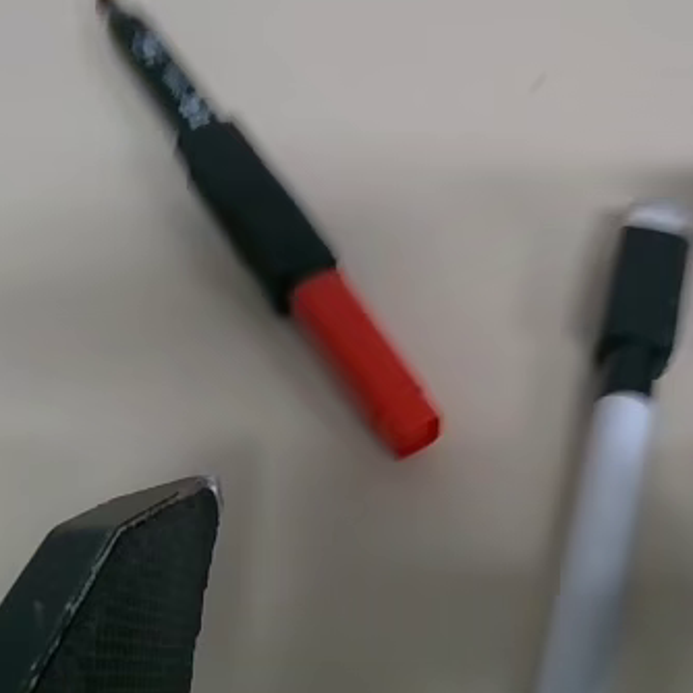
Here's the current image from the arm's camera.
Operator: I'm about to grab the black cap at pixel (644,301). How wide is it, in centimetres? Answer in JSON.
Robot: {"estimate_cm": 1.1}
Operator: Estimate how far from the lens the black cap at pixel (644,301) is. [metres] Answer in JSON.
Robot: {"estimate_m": 0.130}
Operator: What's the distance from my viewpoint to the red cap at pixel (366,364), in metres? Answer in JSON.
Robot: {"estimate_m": 0.123}
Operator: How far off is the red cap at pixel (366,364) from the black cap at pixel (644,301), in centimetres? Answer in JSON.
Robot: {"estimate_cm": 4.5}
